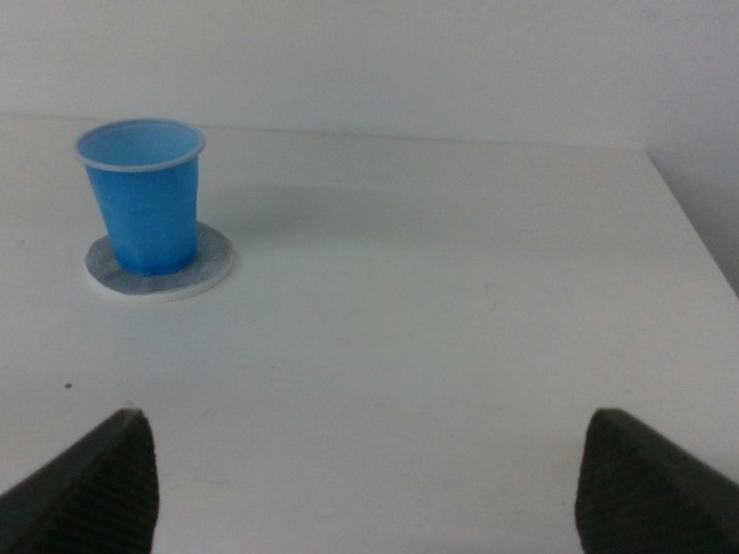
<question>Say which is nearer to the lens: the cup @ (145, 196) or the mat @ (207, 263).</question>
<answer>The cup is closer to the camera.</answer>
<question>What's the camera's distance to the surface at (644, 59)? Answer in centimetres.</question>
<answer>I'd say 58.5 centimetres.</answer>
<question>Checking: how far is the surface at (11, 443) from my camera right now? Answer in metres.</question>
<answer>It's 0.298 metres away.</answer>
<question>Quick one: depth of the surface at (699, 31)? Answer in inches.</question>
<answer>Estimated at 22.5 inches.</answer>
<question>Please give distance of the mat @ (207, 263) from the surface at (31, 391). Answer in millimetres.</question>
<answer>It comes to 133 millimetres.</answer>
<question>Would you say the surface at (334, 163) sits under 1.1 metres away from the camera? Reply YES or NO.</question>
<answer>YES</answer>
